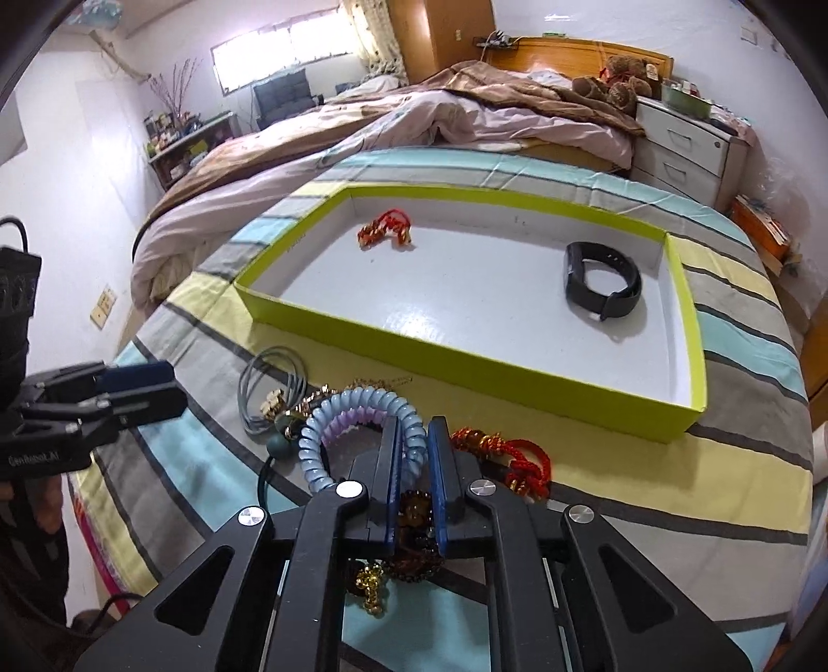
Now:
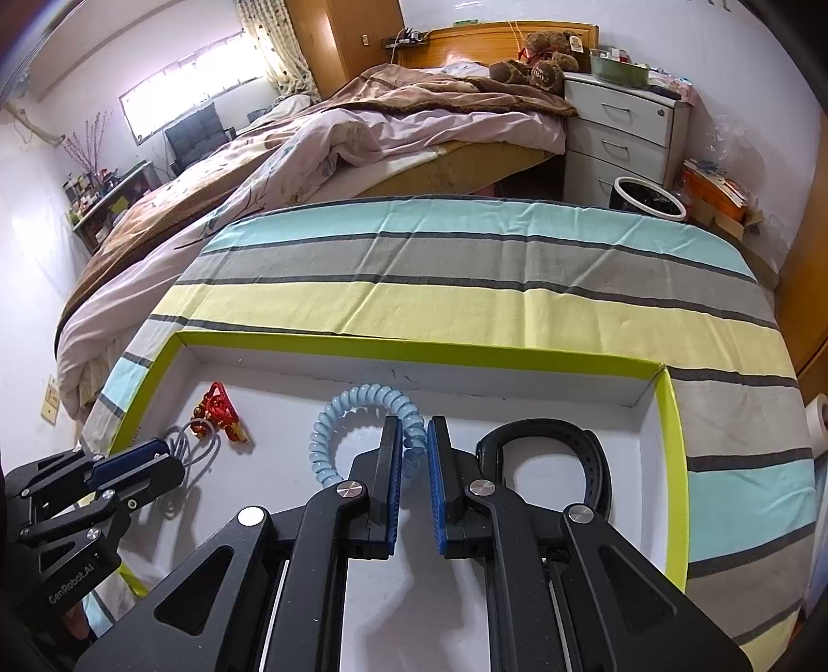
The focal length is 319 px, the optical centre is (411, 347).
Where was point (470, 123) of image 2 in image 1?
[551, 126]
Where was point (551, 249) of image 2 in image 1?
[606, 196]
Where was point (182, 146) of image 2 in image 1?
[269, 103]
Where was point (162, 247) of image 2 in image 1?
[270, 171]
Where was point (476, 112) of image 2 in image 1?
[558, 118]
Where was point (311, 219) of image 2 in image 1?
[439, 156]
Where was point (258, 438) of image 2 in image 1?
[417, 245]
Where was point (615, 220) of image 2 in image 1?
[652, 192]
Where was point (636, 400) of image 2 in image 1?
[653, 255]
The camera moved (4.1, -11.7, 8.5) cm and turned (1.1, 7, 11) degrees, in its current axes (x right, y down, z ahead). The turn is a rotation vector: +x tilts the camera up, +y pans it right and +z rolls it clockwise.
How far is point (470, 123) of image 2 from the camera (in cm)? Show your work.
In image 1: (551, 126)
Lens distortion: too large to triangulate
Estimated depth ≈ 68.8 cm
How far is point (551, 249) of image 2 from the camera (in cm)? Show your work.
In image 1: (606, 196)
Lens distortion: too large to triangulate
Estimated depth ≈ 19.6 cm
